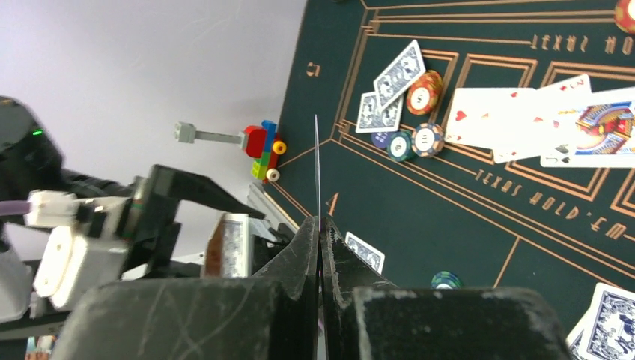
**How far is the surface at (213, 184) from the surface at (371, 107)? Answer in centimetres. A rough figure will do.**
29 centimetres or so.

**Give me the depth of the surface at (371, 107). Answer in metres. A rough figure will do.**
0.49 metres.

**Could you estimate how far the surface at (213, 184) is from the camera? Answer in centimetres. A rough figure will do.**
That's 30 centimetres.

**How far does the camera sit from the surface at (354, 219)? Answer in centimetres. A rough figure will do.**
52 centimetres or so.

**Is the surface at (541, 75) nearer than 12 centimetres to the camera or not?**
No

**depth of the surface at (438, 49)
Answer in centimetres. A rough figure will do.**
Around 40 centimetres.

